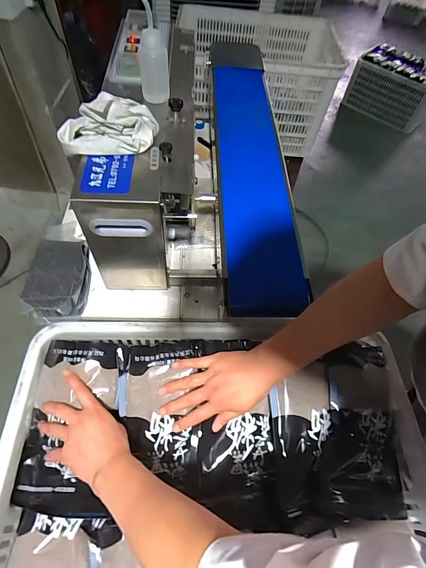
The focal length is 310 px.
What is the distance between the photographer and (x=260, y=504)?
42.7 centimetres

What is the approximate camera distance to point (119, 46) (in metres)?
0.676

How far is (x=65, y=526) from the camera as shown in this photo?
16.75 inches

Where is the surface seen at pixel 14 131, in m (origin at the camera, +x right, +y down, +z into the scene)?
(-0.948, -0.728, 1.491)

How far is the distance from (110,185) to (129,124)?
0.109 m

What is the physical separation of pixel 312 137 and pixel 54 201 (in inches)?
55.23

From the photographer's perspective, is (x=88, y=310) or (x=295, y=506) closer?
(x=295, y=506)

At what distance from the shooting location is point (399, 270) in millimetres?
334

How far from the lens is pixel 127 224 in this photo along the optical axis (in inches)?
19.93

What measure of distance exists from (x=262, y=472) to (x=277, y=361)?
0.168m

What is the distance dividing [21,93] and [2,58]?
11.7 cm

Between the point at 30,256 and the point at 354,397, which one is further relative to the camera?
the point at 30,256

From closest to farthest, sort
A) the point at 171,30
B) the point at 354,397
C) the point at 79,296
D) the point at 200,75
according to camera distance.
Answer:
the point at 354,397
the point at 79,296
the point at 171,30
the point at 200,75

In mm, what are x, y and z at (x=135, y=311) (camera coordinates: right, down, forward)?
(-167, 59, 674)

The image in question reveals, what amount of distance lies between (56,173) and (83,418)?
5.104 feet

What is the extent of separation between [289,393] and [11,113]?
166.8 cm

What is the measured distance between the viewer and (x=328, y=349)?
0.399m

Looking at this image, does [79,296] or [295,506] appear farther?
[79,296]

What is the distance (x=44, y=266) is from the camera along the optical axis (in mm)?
636

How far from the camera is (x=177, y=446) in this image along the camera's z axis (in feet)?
1.491

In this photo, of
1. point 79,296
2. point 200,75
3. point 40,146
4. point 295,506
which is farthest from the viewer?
point 40,146

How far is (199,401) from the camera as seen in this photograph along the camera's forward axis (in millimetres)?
445

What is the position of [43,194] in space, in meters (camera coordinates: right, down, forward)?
(-0.955, -0.506, 1.760)
